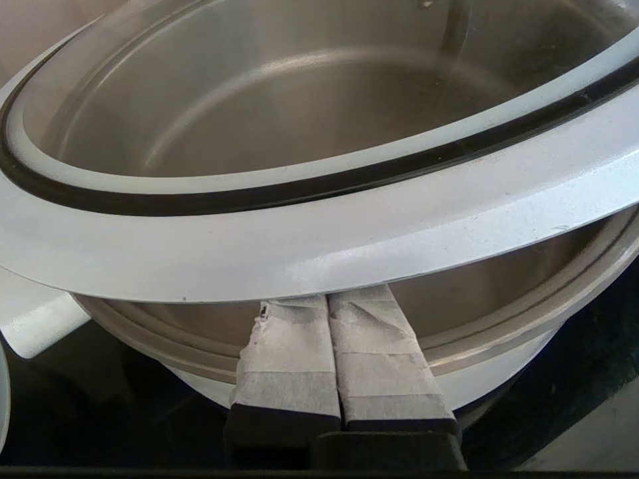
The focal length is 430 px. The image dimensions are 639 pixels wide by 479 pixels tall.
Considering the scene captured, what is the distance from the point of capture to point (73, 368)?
11.02 inches

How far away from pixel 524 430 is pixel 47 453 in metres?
0.28

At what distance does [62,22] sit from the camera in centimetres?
33.9

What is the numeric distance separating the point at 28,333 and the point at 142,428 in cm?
9.6

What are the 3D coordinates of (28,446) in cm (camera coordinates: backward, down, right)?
(-25.2, 13.0, -18.2)

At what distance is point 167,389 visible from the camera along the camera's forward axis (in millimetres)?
267

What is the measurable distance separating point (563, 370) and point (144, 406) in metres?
0.26

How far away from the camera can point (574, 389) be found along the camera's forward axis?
259 mm

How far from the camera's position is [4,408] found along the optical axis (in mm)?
204

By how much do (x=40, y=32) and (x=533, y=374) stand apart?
0.43 m

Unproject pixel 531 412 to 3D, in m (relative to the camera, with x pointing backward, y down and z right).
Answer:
(-0.252, 0.098, 0.119)

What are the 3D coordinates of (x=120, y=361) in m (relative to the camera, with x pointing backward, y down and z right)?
(-0.281, 0.083, -0.135)

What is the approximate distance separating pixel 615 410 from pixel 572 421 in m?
0.03

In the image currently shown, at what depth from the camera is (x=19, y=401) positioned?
0.880 feet

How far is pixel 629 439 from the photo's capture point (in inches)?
9.55

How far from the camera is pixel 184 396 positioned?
263 millimetres

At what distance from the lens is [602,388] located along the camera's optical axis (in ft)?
0.85
